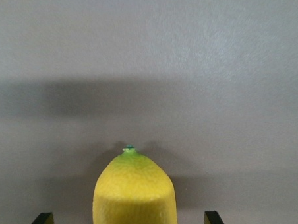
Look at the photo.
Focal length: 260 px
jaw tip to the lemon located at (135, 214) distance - 1.7 cm.
